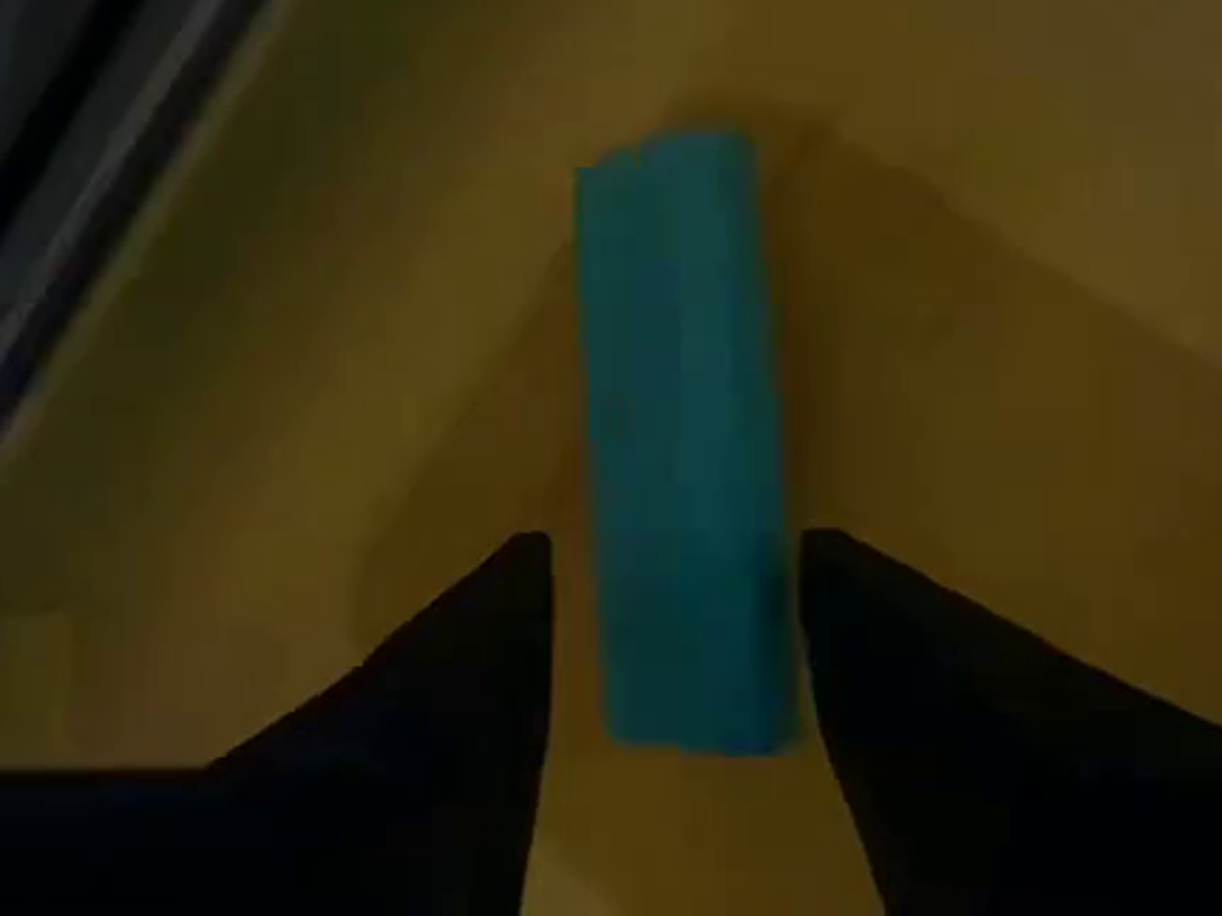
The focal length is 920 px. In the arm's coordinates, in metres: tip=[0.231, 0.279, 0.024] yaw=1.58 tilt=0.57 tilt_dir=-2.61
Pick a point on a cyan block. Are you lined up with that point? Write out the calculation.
Cyan block: pixel (681, 435)
Spot straight below the gripper: (686, 573)
Error right in the picture ≈ -0.001 m
Error up in the picture ≈ 0.017 m
Picture right, in the arm's axes = (cos(yaw), sin(yaw)) = (cos(1.58), sin(1.58)) = (-0.009, 1.000)
Picture up, in the arm's axes = (-sin(yaw), cos(yaw)) = (-1.000, -0.009)
Move = error right × picture right + error up × picture up = -0.001 × (-0.009, 1.000) + 0.017 × (-1.000, -0.009) = (-0.017, -0.001) m
Goal = tip + move = (0.231, 0.279) + (-0.017, -0.001) = (0.214, 0.278) m
Distance to move = √((-0.017)² + (-0.001)²) = 0.017 m
Lined up (within 0.02 m)? 0.017 < 0.02, so yes
